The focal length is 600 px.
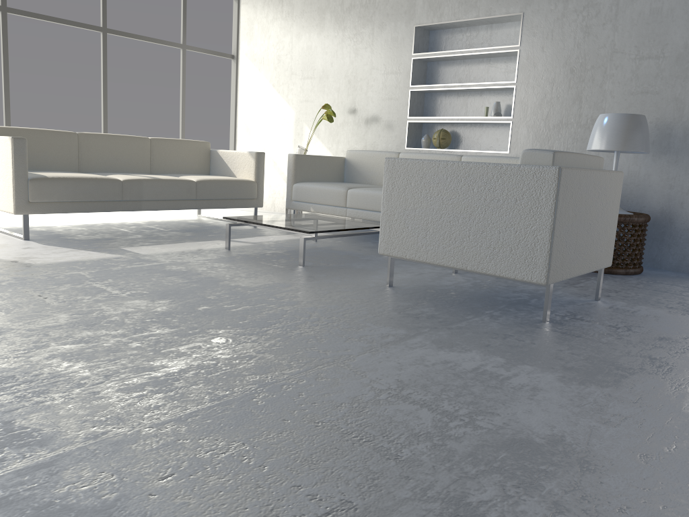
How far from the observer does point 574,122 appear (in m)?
4.07

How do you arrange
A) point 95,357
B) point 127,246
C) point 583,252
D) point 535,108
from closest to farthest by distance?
point 95,357, point 583,252, point 127,246, point 535,108

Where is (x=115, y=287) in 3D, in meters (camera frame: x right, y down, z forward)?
(-0.95, 0.12, 2.46)

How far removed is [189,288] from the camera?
2.52 metres

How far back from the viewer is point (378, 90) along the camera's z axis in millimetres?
5125

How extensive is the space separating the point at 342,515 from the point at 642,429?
0.81m

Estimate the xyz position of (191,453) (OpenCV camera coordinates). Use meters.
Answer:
(-0.30, 0.38, 1.15)

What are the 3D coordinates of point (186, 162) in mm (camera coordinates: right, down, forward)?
(-1294, -786, 4892)

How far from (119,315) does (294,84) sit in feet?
13.7

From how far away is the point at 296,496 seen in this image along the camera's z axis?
103 cm

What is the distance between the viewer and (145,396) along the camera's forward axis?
1400mm

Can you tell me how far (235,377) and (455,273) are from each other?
1906 mm

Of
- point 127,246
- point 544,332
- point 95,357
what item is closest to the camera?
point 95,357

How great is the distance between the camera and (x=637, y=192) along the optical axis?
385cm

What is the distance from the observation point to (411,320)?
7.25 ft

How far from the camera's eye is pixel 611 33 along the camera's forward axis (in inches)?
152

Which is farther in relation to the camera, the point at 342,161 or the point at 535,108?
the point at 342,161

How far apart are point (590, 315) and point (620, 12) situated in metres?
2.38

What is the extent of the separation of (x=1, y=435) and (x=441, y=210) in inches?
70.1

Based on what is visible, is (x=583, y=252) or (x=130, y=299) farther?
(x=583, y=252)

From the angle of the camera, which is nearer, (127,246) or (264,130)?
(127,246)

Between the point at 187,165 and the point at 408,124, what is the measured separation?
1.86 m

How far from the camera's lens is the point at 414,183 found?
2.55m
